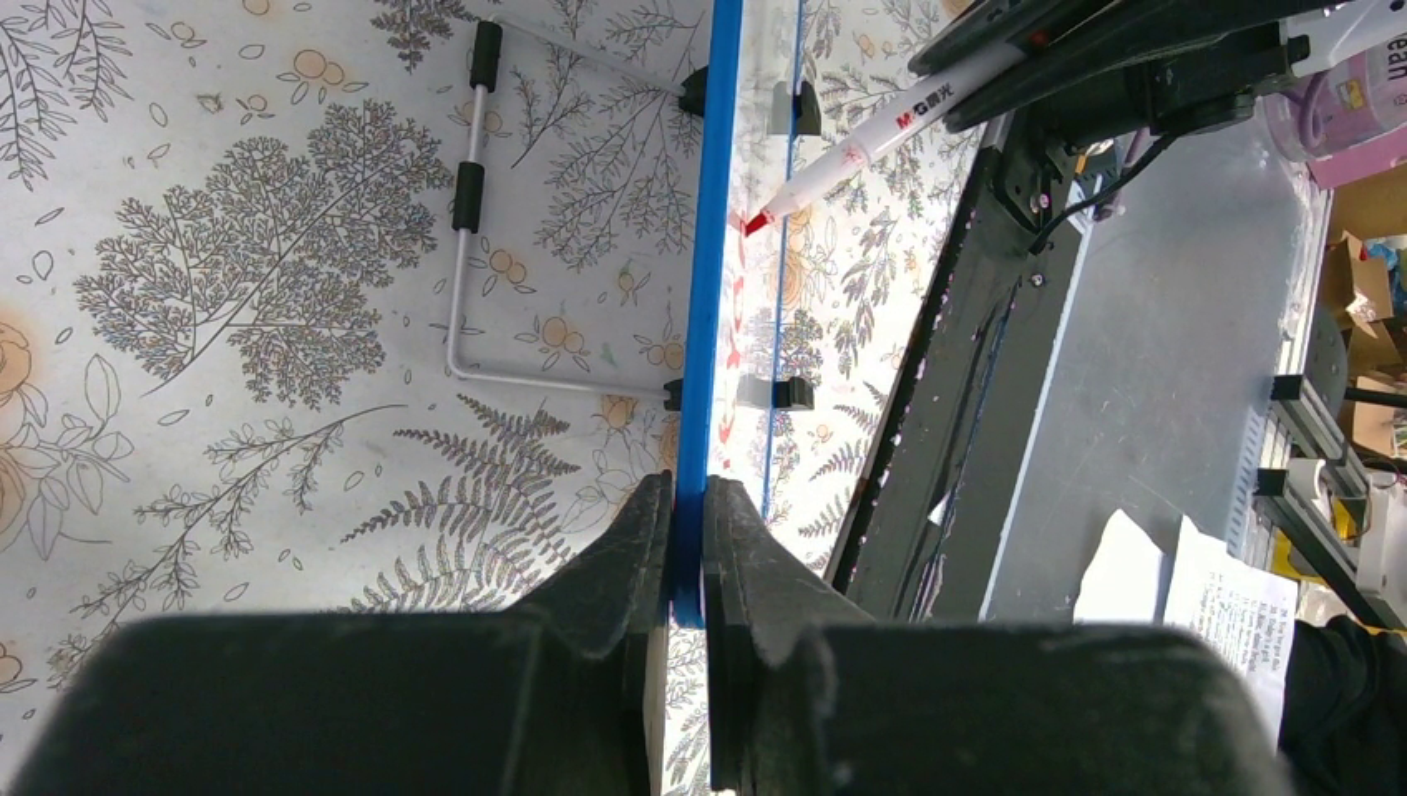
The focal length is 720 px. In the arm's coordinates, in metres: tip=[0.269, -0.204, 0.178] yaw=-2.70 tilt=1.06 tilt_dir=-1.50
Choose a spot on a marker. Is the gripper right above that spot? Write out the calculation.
Marker: at (921, 106)
Where the gripper would land: (476, 478)
Gap right in the image ~ 0.055 m
Gap up in the image ~ 0.093 m
Image right, in the arm's axes = (cos(yaw), sin(yaw)) = (cos(-2.70), sin(-2.70)) = (-0.904, -0.427)
Image up, in the arm's axes = (-sin(yaw), cos(yaw)) = (0.427, -0.904)
Move = gap right * image right + gap up * image up = 0.055 * (-0.904, -0.427) + 0.093 * (0.427, -0.904) = (-0.010, -0.108) m
Goal = tip + move = (0.269, -0.204) + (-0.010, -0.108) = (0.259, -0.312) m
Length of the move = sqrt((-0.010)**2 + (-0.108)**2) = 0.108 m
Lined up (within 0.02 m)? 0.108 >= 0.02, so no
